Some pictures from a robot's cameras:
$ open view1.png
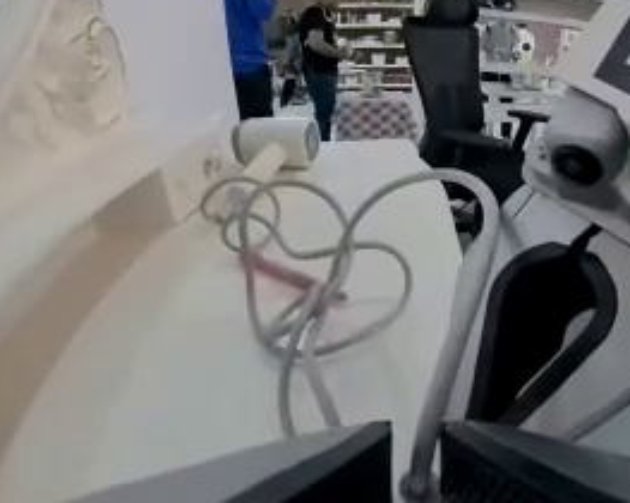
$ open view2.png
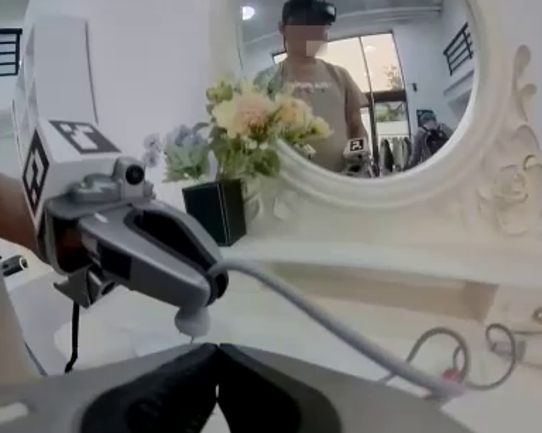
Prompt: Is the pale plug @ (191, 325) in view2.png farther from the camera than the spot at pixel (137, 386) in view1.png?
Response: no

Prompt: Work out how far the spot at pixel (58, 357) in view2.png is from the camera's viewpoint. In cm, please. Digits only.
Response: 20.6

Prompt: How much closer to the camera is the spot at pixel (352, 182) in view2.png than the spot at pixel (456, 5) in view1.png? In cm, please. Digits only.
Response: 85.8

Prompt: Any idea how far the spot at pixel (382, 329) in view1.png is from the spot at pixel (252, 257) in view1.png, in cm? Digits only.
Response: 14.9

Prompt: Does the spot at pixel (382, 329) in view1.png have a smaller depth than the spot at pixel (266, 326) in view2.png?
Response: yes

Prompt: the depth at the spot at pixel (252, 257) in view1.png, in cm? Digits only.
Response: 34.8

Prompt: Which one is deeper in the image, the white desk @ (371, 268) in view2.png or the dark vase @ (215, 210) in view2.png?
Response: dark vase

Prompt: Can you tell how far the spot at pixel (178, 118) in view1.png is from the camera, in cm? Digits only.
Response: 66.6

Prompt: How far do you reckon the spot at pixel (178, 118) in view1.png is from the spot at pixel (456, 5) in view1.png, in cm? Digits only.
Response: 126.9

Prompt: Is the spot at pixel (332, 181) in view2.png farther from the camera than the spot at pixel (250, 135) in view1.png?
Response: no

